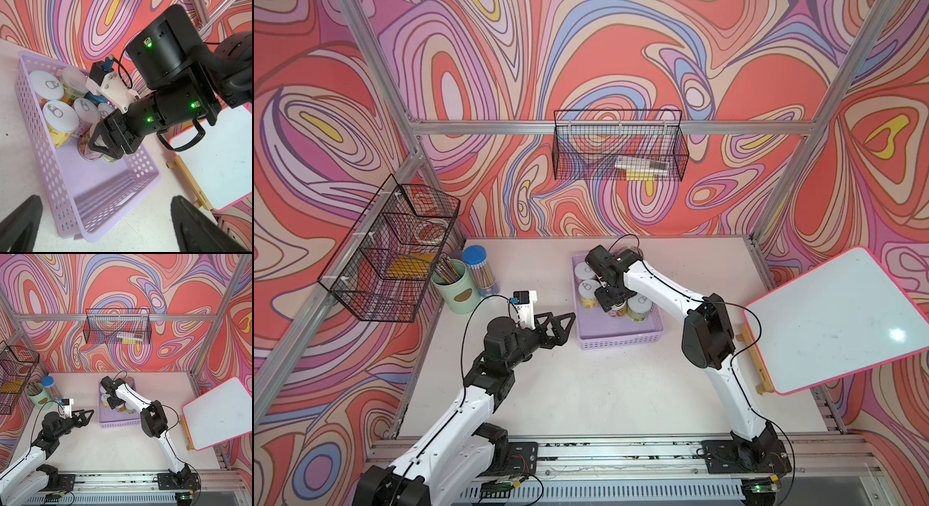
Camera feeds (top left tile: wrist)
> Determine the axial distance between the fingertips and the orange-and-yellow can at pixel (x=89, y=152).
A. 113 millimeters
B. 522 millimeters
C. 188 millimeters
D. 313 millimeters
C
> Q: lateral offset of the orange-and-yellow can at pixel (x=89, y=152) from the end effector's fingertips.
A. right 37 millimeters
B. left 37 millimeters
B
